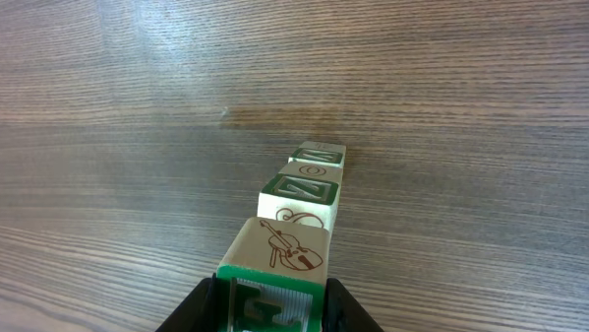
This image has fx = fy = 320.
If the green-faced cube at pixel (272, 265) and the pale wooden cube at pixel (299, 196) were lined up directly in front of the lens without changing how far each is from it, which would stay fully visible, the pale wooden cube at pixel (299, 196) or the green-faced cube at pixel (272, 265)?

The green-faced cube.

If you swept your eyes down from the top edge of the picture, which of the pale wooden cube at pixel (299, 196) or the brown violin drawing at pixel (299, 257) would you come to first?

The pale wooden cube.

